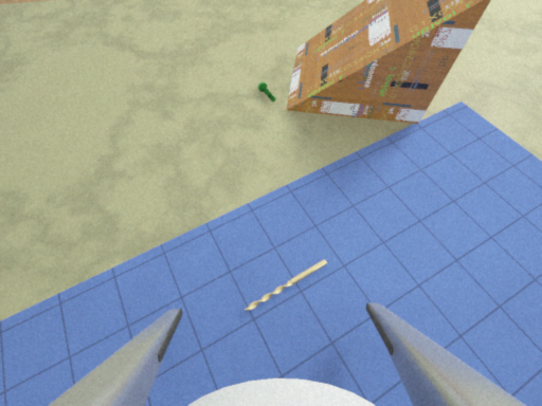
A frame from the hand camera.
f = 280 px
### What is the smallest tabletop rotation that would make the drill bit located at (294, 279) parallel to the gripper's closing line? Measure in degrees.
Around 29 degrees.

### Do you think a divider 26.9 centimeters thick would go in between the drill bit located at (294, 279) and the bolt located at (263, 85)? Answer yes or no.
No.

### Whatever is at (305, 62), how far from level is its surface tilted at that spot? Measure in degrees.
Around 40 degrees.

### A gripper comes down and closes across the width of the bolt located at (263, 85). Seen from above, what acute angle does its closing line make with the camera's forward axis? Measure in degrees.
Around 60 degrees.

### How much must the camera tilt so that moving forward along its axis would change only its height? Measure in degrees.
Around 30 degrees.

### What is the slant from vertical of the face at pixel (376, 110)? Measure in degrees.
Around 0 degrees.

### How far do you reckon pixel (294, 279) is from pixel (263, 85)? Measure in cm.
Around 19.9 centimeters.

